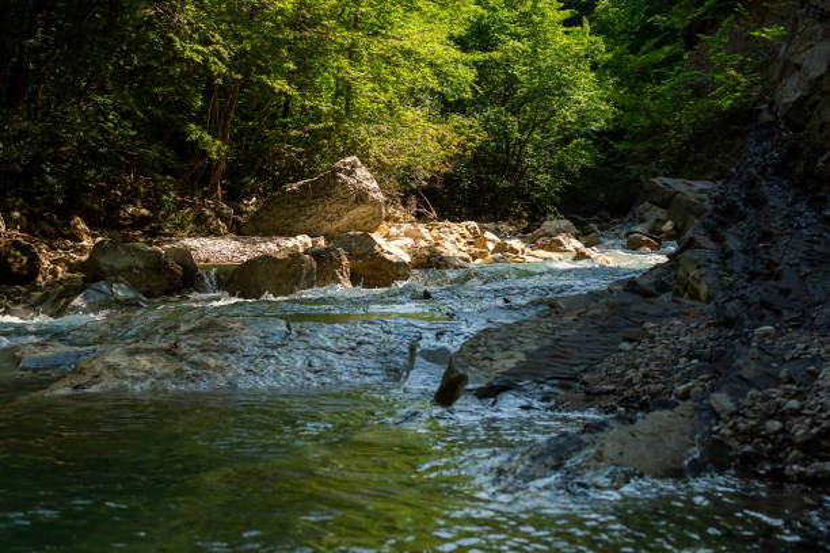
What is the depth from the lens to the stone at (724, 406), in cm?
317.8
